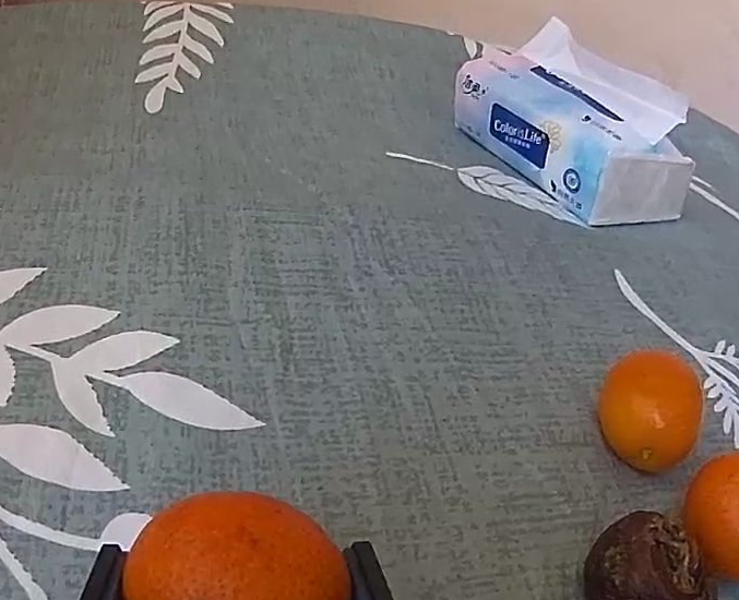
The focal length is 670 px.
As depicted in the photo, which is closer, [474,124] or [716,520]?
[716,520]

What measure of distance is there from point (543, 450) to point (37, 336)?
0.163 m

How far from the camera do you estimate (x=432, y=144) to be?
377 millimetres

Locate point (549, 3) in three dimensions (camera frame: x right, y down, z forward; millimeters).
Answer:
(338, -529, 1094)

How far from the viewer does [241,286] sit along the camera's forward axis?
0.234 metres

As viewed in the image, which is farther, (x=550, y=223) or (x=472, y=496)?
(x=550, y=223)

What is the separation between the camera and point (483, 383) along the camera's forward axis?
22.3cm

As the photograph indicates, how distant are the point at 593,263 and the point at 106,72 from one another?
29.4 cm

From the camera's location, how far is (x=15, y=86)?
344 mm

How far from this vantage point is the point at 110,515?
149 millimetres

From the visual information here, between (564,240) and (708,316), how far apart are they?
80 mm

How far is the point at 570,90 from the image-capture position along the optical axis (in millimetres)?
369

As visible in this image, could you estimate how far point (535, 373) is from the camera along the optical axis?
23.3cm

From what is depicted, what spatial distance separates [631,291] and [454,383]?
12.5cm

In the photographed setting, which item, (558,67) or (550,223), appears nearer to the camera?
(550,223)

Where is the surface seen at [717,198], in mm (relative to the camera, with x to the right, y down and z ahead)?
(255, -80, 440)

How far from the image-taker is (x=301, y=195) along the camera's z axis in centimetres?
29.1

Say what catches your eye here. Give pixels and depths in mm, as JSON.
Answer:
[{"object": "tissue box", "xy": [576, 151], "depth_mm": 330}, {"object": "worktop", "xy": [47, 282], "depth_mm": 213}]
